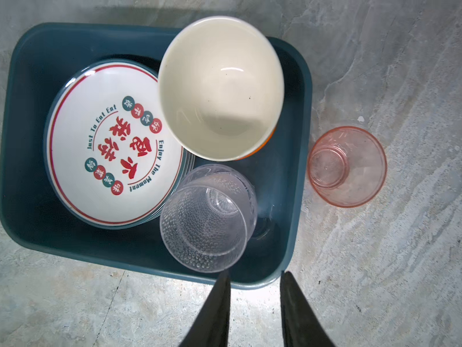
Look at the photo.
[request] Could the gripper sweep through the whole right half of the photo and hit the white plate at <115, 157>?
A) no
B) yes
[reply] A) no
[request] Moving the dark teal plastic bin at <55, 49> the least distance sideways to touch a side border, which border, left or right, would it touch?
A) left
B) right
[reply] A) left
